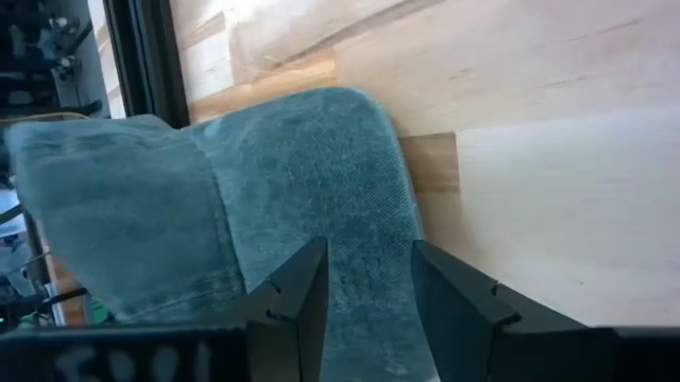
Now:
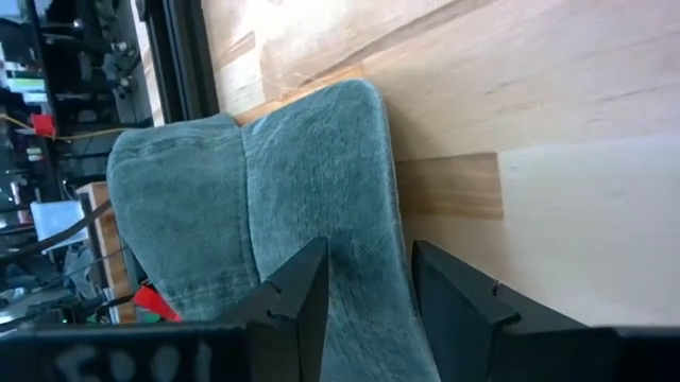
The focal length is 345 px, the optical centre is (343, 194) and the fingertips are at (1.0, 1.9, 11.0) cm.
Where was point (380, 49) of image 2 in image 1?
[352, 35]
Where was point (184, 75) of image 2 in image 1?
[147, 55]
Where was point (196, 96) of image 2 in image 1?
[160, 75]
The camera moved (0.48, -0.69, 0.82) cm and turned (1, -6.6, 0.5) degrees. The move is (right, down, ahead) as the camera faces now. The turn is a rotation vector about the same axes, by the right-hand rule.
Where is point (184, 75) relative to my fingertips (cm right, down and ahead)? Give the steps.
In image 1: (147, 55)
Lens distortion: small, but the shift is too small to rely on once the turn is undone
Depth by eye ≈ 24.9 cm
Right of the camera = (x - centre x) * depth / focal length = (184 - 343) * 24.9 / 345 = -11.5 cm
Down from the camera = (y - centre y) * depth / focal length = (75 - 194) * 24.9 / 345 = -8.6 cm
From the fingertips = (right, down, depth) - fingertips = (-11.5, -8.6, 24.9) - (1.0, 1.9, 11.0) = (-12.5, -10.5, 13.9) cm
Between the fingers? no
